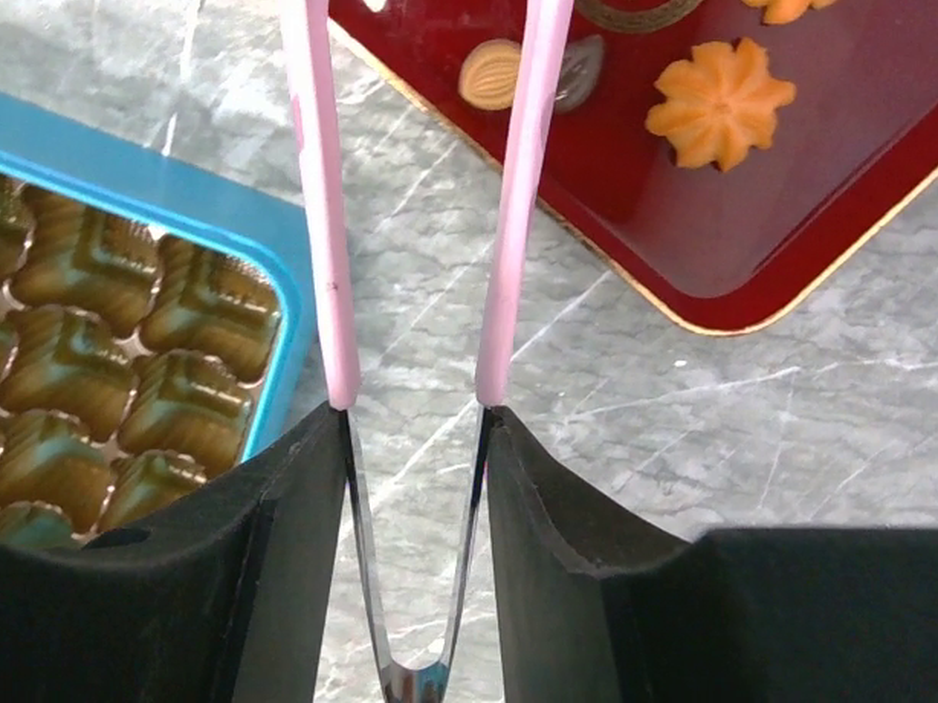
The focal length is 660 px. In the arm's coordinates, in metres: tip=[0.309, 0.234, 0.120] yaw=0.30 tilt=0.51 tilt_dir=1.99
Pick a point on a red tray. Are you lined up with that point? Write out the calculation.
Red tray: pixel (895, 139)
Where the gripper would land: (445, 277)
Gap right in the image ~ 0.155 m
Gap up in the image ~ 0.052 m
Image right, in the arm's axes = (cos(yaw), sin(yaw)) = (cos(0.30), sin(0.30)) = (0.955, 0.296)
Image up, in the arm's axes = (-sin(yaw), cos(yaw)) = (-0.296, 0.955)
Move = gap right * image right + gap up * image up = 0.155 * (0.955, 0.296) + 0.052 * (-0.296, 0.955) = (0.133, 0.096) m
Goal = tip + move = (0.309, 0.234) + (0.133, 0.096) = (0.442, 0.330) m
Length of the move = sqrt(0.133**2 + 0.096**2) = 0.164 m
Lined up (within 0.02 m)? 0.164 >= 0.02, so no
